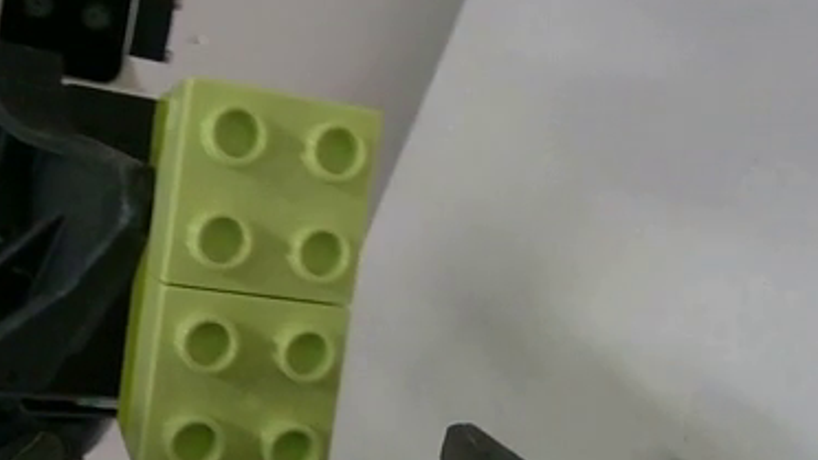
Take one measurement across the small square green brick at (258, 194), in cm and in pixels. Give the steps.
Actual size ≈ 3.1 cm
Edge pixels: (244, 292), (273, 94)
Size in pixels = √((273 − 244)² + (292 − 94)²) = 200 px
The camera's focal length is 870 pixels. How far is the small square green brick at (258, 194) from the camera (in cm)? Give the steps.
Distance from the camera = focal length × actual size ÷ size in pixels = 870 × 3.1 ÷ 200 = 13.5 cm
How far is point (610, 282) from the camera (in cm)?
39.3
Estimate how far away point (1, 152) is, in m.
0.223
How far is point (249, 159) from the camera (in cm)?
13.2
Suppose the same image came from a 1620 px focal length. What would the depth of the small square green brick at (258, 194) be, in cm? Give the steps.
Distance from the camera = focal length × actual size ÷ size in pixels = 1620 × 3.1 ÷ 200 = 25.1 cm
